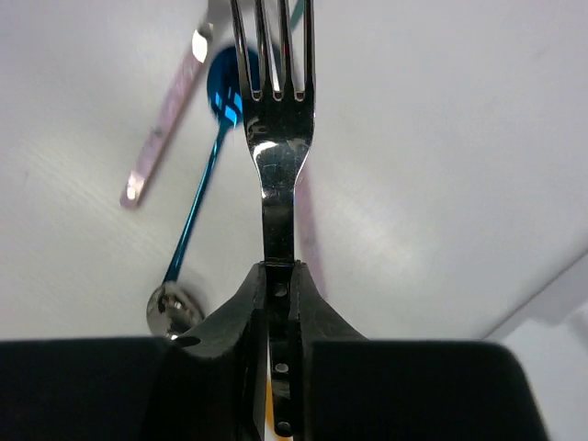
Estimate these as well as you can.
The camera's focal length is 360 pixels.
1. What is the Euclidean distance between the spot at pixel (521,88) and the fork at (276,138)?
approx. 225 millimeters
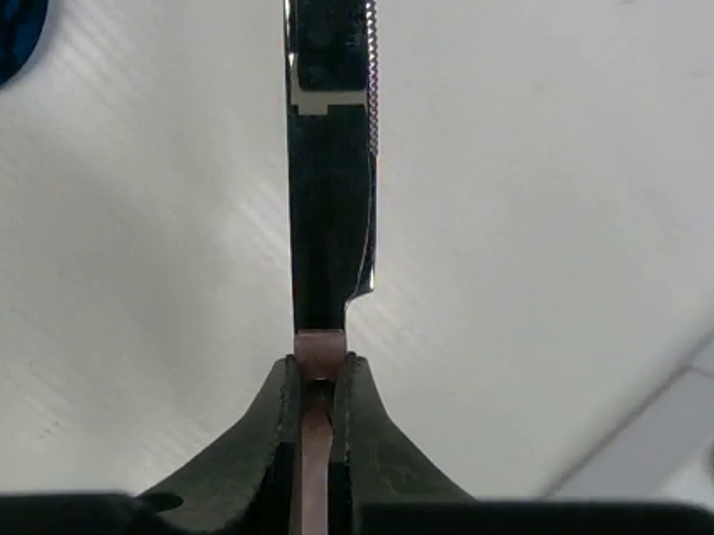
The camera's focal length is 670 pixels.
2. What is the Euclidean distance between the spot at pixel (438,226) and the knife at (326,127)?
approx. 124 millimeters
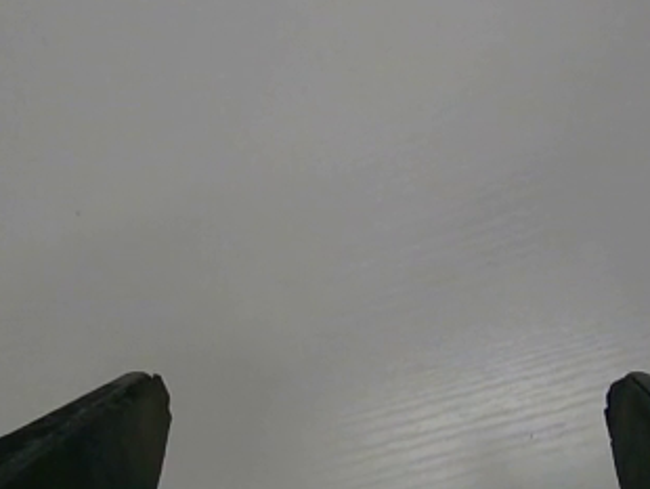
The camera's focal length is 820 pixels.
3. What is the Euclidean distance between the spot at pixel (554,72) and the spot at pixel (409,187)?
approx. 71 millimeters
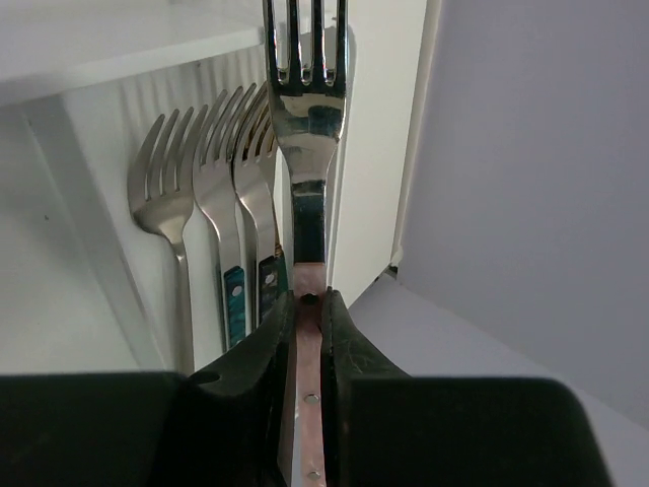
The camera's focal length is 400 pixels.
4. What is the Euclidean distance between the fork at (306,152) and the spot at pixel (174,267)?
approx. 88 millimeters
